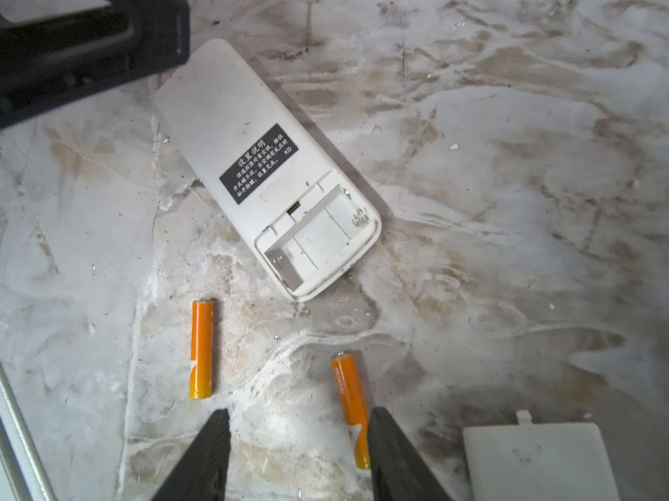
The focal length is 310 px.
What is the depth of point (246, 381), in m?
0.15
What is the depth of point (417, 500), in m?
0.06
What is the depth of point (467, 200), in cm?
14.0
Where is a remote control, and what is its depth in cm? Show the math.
Pixel: (262, 168)
Endpoints: (219, 206), (306, 130)
Span in pixels = √((306 − 219)² + (206 − 130)²) = 116 px
Actual span ≈ 5.2 cm
Depth = focal length × actual span ÷ span in pixels = 310 × 5.2 ÷ 116 = 13.9 cm
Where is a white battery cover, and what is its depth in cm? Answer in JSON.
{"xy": [541, 472], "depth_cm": 11.7}
